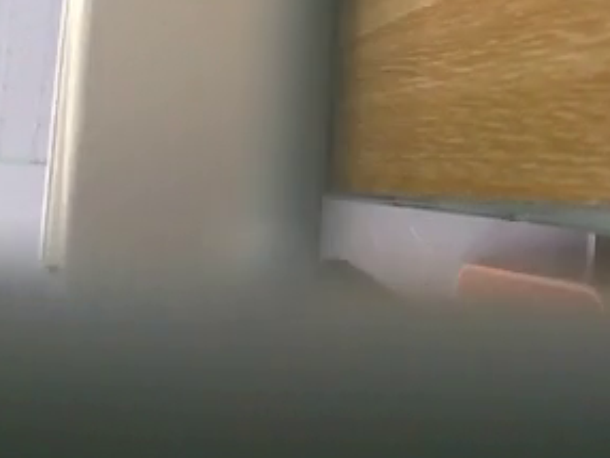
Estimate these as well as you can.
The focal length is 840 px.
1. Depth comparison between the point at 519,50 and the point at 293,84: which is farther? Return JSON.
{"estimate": "point at 293,84"}
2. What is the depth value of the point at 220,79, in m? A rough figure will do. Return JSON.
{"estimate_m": 0.10}
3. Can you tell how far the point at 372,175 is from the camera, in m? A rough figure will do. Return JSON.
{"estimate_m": 0.10}
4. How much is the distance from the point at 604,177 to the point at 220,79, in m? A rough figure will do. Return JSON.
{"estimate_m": 0.05}
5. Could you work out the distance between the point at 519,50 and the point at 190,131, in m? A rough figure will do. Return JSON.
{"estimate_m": 0.04}
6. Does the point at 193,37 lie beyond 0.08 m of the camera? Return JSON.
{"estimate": true}
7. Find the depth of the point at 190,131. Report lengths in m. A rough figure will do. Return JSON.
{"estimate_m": 0.10}
